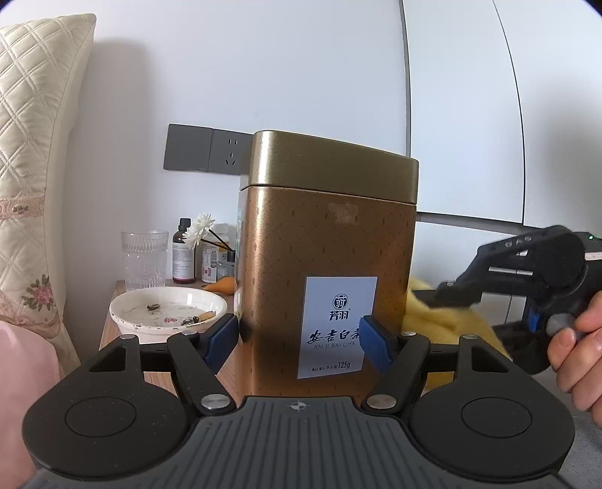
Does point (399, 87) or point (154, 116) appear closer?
point (154, 116)

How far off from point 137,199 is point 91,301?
192 millimetres

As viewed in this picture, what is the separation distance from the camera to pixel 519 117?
1.336 ft

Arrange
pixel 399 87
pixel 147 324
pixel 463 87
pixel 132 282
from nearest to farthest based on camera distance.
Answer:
1. pixel 147 324
2. pixel 132 282
3. pixel 463 87
4. pixel 399 87

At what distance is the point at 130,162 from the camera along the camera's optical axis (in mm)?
372

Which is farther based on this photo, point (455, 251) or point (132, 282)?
point (455, 251)

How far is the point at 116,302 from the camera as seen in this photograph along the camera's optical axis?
0.24m

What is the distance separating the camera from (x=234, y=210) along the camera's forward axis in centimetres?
49.7

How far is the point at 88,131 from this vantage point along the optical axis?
31.5 cm

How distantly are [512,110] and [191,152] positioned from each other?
26.26 inches

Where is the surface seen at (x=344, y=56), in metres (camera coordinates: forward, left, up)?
(0.555, -0.102, 0.492)

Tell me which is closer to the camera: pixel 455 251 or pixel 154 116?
pixel 154 116

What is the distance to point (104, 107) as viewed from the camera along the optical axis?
0.32 metres

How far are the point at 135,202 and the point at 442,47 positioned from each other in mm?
810

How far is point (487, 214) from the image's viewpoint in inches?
20.36

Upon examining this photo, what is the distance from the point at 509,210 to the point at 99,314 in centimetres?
82.3

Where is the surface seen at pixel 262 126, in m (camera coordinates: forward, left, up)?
(0.491, 0.080, 0.247)

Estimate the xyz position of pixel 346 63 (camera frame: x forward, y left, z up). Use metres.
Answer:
(0.562, -0.107, 0.474)

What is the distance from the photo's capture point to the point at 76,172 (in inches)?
12.51

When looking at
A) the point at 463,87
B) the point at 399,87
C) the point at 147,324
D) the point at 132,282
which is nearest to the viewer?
the point at 147,324

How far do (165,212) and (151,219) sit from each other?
0.087 ft

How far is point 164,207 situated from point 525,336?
1.650 feet

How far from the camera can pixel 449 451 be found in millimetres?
41
